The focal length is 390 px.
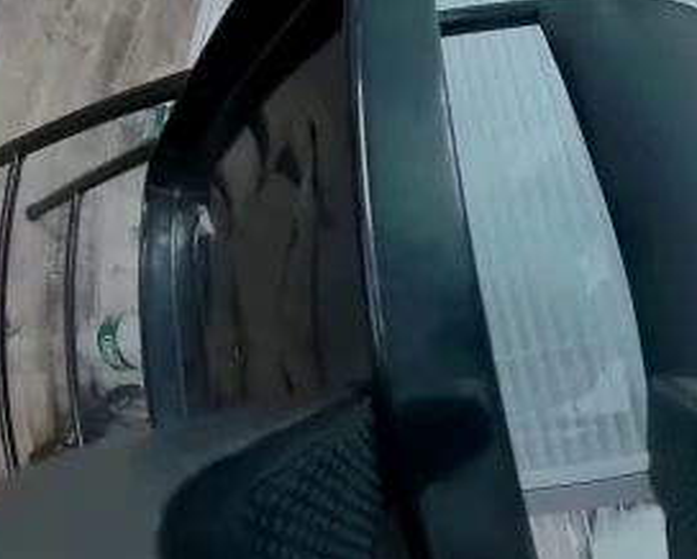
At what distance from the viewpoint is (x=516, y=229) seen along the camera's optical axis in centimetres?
43.9

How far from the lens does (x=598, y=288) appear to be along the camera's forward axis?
0.383 meters

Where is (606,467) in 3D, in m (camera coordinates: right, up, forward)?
(0.274, -0.242, 0.379)

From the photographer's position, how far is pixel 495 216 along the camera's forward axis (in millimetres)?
455

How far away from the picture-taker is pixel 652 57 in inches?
6.70

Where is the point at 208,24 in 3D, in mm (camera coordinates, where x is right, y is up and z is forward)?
(-372, 557, 839)

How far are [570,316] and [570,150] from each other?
0.681ft

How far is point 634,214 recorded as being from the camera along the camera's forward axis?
184 millimetres

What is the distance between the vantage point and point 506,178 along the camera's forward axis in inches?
17.52

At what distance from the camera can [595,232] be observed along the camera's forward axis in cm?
38.0

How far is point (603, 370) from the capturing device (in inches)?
15.05

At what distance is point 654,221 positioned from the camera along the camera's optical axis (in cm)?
17.7

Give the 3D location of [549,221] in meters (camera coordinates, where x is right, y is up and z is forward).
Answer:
(0.233, 0.064, 0.414)

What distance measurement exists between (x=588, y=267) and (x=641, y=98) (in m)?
0.258
